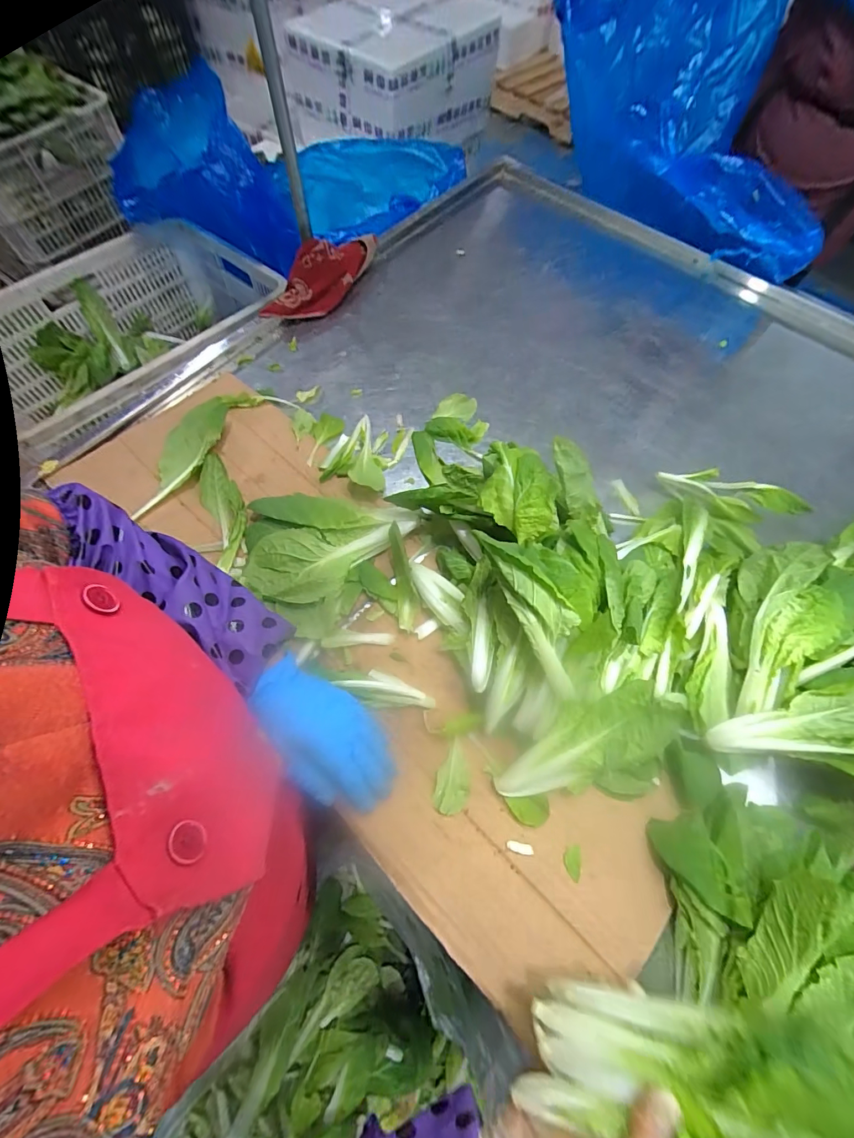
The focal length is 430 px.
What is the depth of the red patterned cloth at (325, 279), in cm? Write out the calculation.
Opposite edges: (261, 314), (375, 238)
Actual size ~ 22.7 cm
Size in the image = sqrt((375 - 261)**2 + (314 - 238)**2) = 137 px
Depth = focal length * actual size / size in the image = 430 * 22.7 / 137 = 71.2 cm
